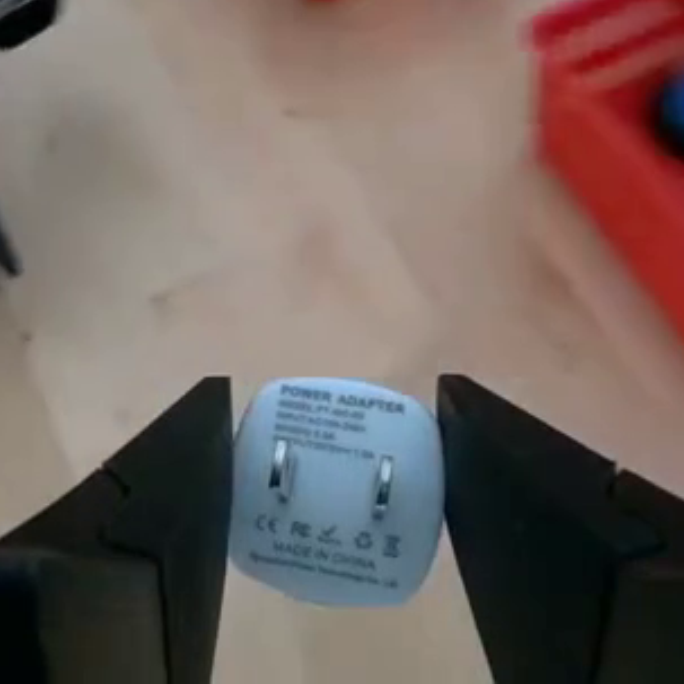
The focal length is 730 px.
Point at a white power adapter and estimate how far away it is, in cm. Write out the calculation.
Pixel: (339, 445)
Endpoints: (332, 603), (345, 379)
Size in the image = sqrt((345 - 332)**2 + (603 - 379)**2) = 224 px
Actual size ~ 2.8 cm
Distance from the camera = focal length * actual size / size in the image = 730 * 2.8 / 224 = 9.1 cm
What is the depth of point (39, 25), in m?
0.283
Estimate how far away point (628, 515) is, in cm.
6.4
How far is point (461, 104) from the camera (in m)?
0.293
